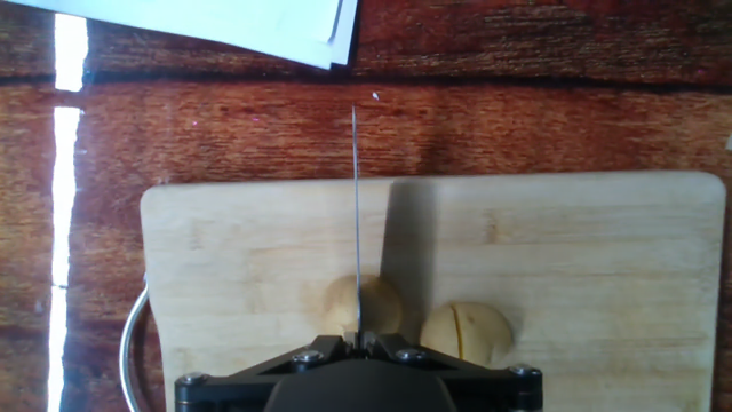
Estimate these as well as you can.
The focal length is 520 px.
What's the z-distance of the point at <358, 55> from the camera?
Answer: approx. 304 millimetres
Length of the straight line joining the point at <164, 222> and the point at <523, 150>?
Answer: approx. 216 millimetres
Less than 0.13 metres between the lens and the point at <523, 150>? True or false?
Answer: false
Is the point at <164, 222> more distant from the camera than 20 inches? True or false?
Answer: false
